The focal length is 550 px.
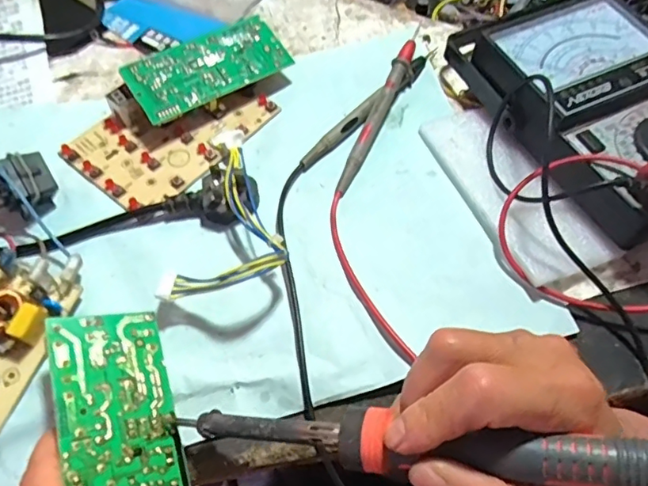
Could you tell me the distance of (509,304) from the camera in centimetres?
31.1

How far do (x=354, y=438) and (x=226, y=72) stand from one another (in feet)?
0.86

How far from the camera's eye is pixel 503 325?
0.999ft

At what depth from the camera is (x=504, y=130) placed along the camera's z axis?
1.171 feet

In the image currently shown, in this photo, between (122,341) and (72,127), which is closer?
(122,341)

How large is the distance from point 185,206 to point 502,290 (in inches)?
7.72

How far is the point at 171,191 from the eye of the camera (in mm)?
349

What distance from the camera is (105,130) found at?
0.37 meters

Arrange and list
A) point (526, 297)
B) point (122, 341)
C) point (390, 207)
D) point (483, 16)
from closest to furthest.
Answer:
point (122, 341), point (526, 297), point (390, 207), point (483, 16)

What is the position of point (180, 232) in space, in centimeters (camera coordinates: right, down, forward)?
(-8.9, -0.7, 33.7)

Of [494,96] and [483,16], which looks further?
[483,16]

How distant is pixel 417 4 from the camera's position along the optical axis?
0.43m

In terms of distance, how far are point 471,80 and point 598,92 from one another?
80 mm

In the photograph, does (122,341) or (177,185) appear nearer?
(122,341)

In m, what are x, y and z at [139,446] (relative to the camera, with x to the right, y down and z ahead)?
(-0.088, 0.097, 0.260)

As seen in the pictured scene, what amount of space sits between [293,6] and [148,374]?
303 millimetres

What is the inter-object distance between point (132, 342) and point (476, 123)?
0.844ft

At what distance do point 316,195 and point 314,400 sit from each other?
0.13 metres

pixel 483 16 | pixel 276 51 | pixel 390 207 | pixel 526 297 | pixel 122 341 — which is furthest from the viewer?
pixel 483 16

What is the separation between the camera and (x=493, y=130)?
357 mm

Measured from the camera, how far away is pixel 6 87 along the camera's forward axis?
39.2cm

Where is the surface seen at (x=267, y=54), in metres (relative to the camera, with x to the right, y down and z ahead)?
(-0.040, -0.133, 0.385)

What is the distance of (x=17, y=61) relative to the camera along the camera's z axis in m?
0.40
